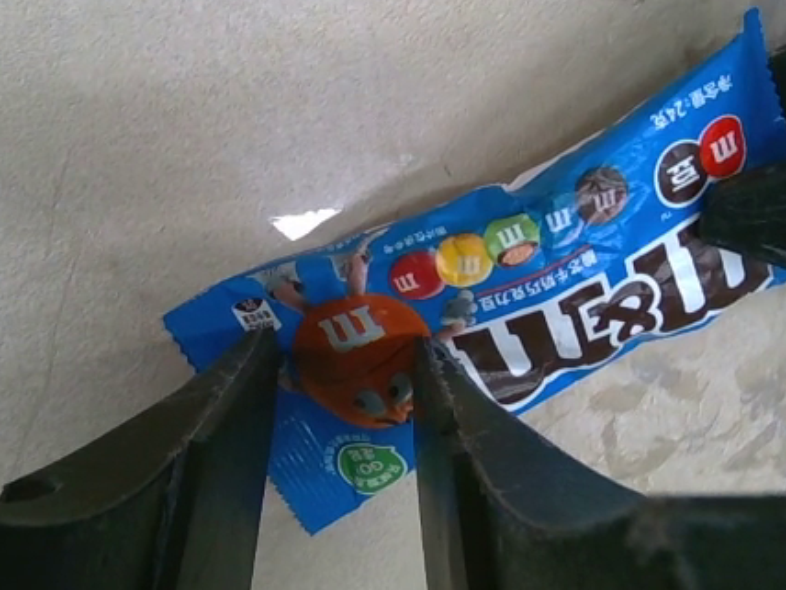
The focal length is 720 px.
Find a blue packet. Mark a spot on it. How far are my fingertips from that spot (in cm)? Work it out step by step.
Where the fingertips would meet: pixel (341, 350), depth ~ 14.8 cm
Blue packet: pixel (562, 267), depth ~ 14.2 cm
Ahead = object depth - fingertip depth = 14.2 - 14.8 = -0.6 cm
Right of the fingertips ~ 4.4 cm
Down from the fingertips ~ -1.7 cm
Distance = sqrt(ahead**2 + right**2 + down**2) = sqrt((-0.6)**2 + 4.4**2 + (-1.7)**2) = 4.8 cm
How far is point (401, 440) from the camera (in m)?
0.15
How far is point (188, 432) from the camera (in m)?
0.09
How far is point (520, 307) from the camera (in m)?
0.14
